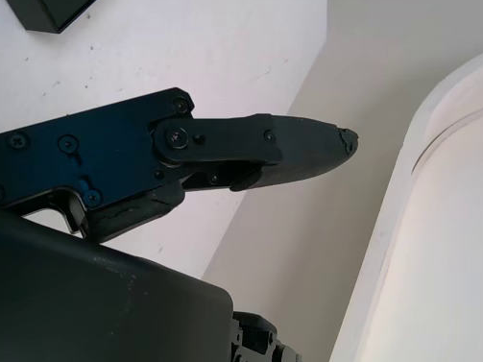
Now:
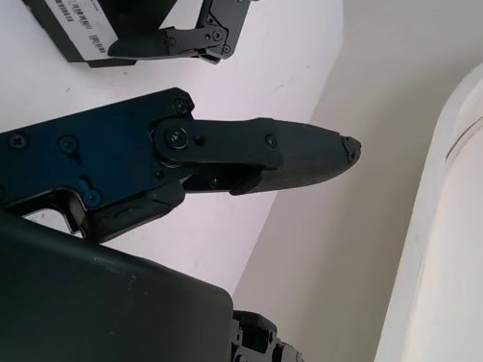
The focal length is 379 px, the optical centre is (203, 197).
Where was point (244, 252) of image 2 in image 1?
[212, 241]
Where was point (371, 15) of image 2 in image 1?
[355, 17]
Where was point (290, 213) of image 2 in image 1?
[264, 207]
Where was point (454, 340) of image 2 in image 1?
[411, 337]
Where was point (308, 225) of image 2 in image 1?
[281, 220]
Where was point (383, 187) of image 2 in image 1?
[356, 187]
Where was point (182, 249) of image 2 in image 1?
[146, 233]
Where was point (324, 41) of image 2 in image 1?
[304, 37]
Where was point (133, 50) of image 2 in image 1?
moved
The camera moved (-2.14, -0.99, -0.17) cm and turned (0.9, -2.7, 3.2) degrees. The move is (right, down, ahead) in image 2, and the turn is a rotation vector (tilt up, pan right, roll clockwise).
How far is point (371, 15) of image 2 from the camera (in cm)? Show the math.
Match in image 1: (355, 17)
Lens distortion: small
Corrected for the turn = (355, 17) rotated by (-0.9, 2.7, -3.2) degrees = (365, 12)
Shift in x = 365 - 371 = -6 px, too small to triangulate
Estimated depth ≈ 133.4 cm
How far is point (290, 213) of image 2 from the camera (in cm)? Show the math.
Match in image 1: (264, 207)
Lens distortion: small
Corrected for the turn = (264, 207) rotated by (-0.9, 2.7, -3.2) degrees = (283, 209)
Shift in x = 283 - 290 = -7 px, too small to triangulate
Estimated depth ≈ 108.5 cm
